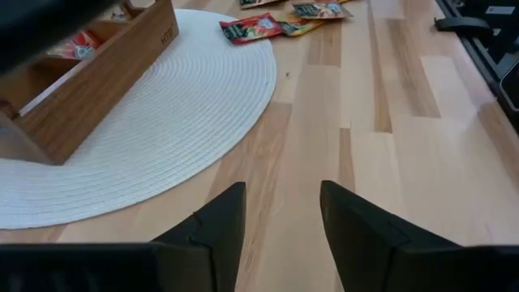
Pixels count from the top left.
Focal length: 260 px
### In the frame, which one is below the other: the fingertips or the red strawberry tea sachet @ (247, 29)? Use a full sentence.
The fingertips appear below the red strawberry tea sachet @ (247, 29) in the frame.

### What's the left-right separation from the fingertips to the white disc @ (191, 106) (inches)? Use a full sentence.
The off-center distance of the white disc from the gripper centerline is 3.2 in to the left.

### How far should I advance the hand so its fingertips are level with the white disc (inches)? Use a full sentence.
The white disc lies ahead of the gripper tips, along the gripper axis, by 6.6 in.

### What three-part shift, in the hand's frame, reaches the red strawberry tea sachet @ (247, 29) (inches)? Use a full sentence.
To land the fingertips on the red strawberry tea sachet @ (247, 29), translate the gripper 1.2 in to the left, 3.4 in up and 11.4 in forward.

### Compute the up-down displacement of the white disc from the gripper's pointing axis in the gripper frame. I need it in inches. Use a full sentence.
The up/down move of the end effector in its own frame that lines it up with the white disc is 0.2 in up.

